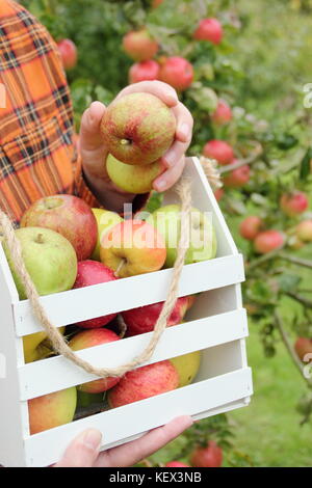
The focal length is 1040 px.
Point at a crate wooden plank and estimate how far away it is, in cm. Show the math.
Position in the image: (139, 417)
Edges: (27, 453), (250, 380)
Size in pixels = sqrt((250 - 27)^2 + (453 - 380)^2) = 235 px
Physical size: about 23.3 cm
Distance from the camera = focal length * physical size / size in pixels = 1040 * 23.3 / 235 = 103.1 cm
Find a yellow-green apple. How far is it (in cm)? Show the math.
Position in the image: (138, 129)
Edges: (102, 134), (175, 122)
Size in pixels = sqrt((175 - 102)^2 + (134 - 122)^2) = 74 px
Physical size: about 7.8 cm
Distance from the camera = focal length * physical size / size in pixels = 1040 * 7.8 / 74 = 109.6 cm
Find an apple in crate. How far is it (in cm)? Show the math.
Position in the image: (66, 221)
Edges: (33, 204), (97, 238)
Size in pixels = sqrt((97 - 33)^2 + (238 - 204)^2) = 72 px
Physical size: about 7.6 cm
Distance from the camera = focal length * physical size / size in pixels = 1040 * 7.6 / 72 = 109.8 cm
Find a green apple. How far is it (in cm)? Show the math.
Position in the image: (45, 261)
Edges: (20, 228), (66, 290)
Size in pixels = sqrt((66 - 20)^2 + (290 - 228)^2) = 77 px
Physical size: about 7.4 cm
Distance from the camera = focal length * physical size / size in pixels = 1040 * 7.4 / 77 = 99.9 cm
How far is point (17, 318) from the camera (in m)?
0.95
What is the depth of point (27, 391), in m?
0.96
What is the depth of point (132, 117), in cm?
109.2
